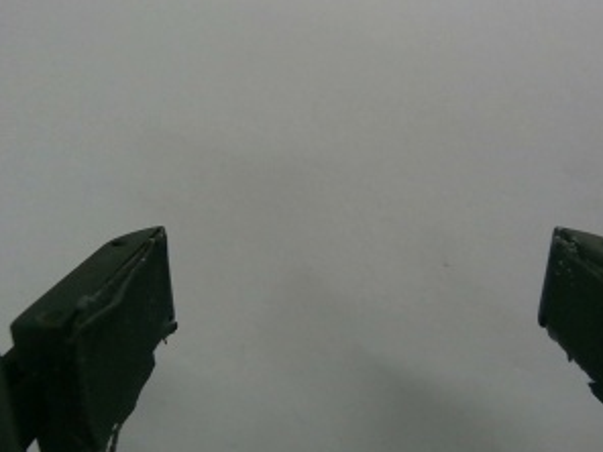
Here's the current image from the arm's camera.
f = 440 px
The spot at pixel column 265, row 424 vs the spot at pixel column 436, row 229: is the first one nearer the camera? Yes
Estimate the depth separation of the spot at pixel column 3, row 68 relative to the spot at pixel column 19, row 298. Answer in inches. The gap is 2.3 in.
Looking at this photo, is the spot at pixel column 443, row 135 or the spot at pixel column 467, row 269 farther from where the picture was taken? The farther one is the spot at pixel column 443, row 135.
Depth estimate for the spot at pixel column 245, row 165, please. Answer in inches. 6.8 in.
